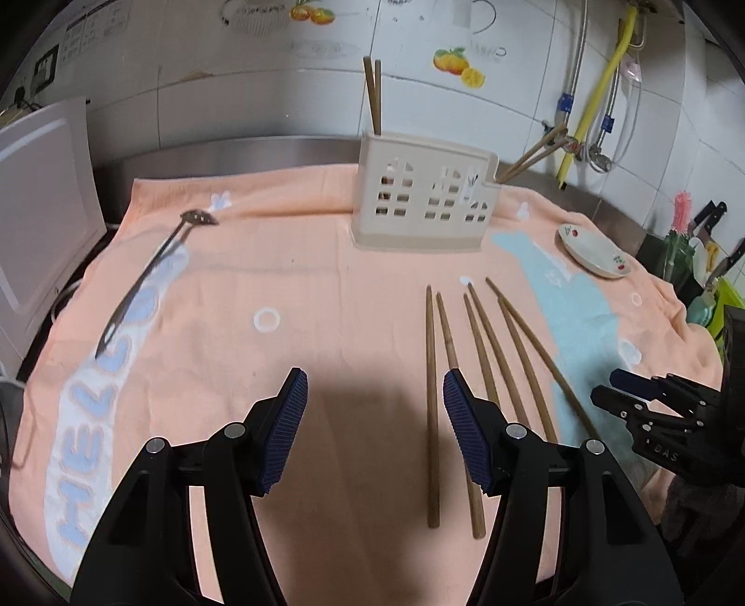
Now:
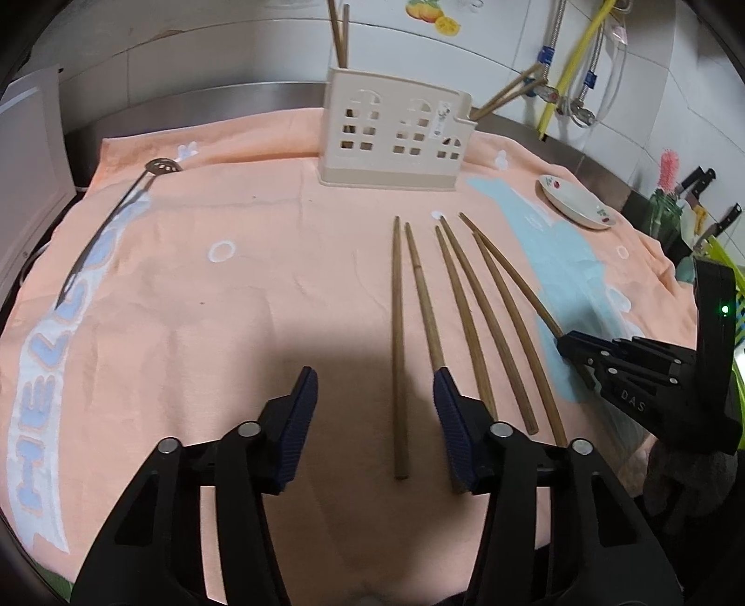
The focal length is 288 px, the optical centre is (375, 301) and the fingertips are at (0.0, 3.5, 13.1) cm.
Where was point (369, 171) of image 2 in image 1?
[402, 236]
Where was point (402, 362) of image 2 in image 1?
[435, 432]
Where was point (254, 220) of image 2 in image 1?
[296, 288]
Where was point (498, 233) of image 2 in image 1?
[519, 297]
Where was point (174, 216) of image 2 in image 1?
[216, 280]
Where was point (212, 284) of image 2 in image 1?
[260, 354]
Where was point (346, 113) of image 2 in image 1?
[381, 180]
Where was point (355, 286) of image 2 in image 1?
[395, 362]
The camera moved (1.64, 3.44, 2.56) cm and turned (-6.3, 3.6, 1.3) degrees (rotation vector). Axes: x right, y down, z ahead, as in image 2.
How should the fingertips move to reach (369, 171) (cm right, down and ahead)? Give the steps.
Same point in image 1: (402, 236)
Lens distortion: too large to triangulate
Depth: about 31.8 cm
Right of the camera: about -0.7 cm
Down from the camera: about -15.4 cm
From the fingertips = (right, down, depth) - fingertips = (-0.7, -15.4, 31.8) - (0.0, 3.5, 13.1) = (-0.7, -18.9, 18.7) cm
Between the fingers? no
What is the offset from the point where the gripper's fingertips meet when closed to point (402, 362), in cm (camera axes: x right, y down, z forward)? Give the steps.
Same point in image 1: (435, 432)
Lens distortion: too large to triangulate
Depth: about 17.4 cm
Right of the camera = (x - centre x) * depth / focal length = (402 - 375) * 17.4 / 288 = 1.6 cm
Down from the camera = (y - centre y) * depth / focal length = (362 - 301) * 17.4 / 288 = 3.7 cm
From the fingertips = (right, down, depth) - fingertips = (1.6, 3.7, 17.4) - (0.0, 3.5, 13.1) = (1.6, 0.2, 4.3) cm
Between the fingers? no
